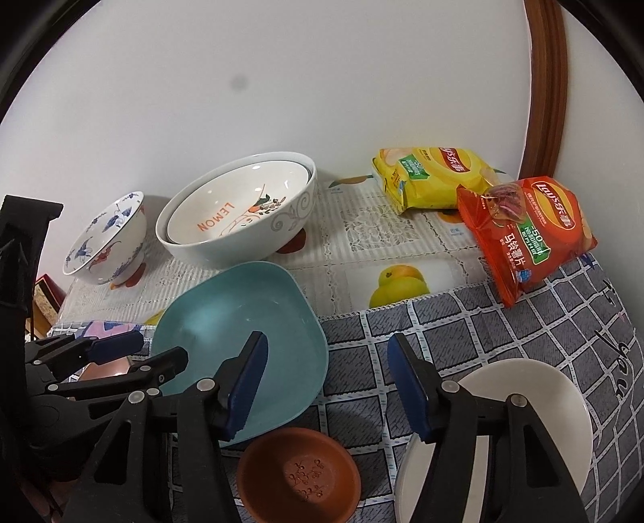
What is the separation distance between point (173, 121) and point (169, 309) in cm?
27.9

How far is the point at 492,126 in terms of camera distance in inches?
12.30

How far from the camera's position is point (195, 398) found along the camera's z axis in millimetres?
67

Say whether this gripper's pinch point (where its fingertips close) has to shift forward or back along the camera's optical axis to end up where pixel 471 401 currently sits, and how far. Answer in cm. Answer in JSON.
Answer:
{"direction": "back", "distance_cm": 6.4}

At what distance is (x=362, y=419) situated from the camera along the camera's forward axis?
14.4 cm

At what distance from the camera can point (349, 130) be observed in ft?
1.047

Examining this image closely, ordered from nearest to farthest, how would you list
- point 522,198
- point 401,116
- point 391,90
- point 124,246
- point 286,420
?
point 286,420 < point 522,198 < point 124,246 < point 391,90 < point 401,116

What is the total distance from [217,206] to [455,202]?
12.38 inches

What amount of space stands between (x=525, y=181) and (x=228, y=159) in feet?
1.299

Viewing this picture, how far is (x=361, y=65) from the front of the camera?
24.9 centimetres

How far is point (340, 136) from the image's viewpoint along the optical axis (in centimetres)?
32.5

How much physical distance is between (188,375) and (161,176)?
32.0 cm

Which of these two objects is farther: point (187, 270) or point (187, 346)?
point (187, 270)

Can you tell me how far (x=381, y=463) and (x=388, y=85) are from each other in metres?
0.423

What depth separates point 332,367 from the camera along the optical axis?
17.3 cm

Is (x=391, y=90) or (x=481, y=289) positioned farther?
(x=391, y=90)

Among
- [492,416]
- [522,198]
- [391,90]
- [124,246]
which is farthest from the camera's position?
[391,90]

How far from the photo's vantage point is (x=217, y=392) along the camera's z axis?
7.3 centimetres

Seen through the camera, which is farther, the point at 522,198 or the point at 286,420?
the point at 522,198

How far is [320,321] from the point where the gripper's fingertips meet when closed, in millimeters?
71

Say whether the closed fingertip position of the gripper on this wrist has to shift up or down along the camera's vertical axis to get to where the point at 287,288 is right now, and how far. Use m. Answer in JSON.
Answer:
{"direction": "up", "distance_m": 0.025}

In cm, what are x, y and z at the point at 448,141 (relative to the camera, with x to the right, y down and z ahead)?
(20.2, -22.2, 33.8)

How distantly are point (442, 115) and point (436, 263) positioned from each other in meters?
0.268

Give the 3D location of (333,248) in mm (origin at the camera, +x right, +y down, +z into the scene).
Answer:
(7, -27, 263)

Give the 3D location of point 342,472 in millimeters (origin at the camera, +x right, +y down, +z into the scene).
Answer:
(9, 116, 110)

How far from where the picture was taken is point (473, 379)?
0.102 meters

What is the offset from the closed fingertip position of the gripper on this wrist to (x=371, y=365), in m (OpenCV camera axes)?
(0.030, 0.030, 0.040)
